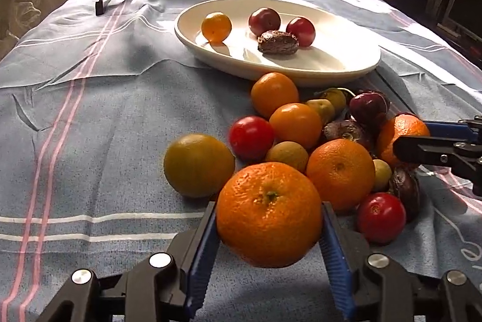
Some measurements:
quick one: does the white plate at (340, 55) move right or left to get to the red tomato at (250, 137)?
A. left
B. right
A

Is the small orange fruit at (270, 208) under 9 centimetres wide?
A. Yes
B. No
A

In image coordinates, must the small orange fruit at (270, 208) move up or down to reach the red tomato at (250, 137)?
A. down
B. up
B

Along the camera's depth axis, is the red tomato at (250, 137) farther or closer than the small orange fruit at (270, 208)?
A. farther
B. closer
A

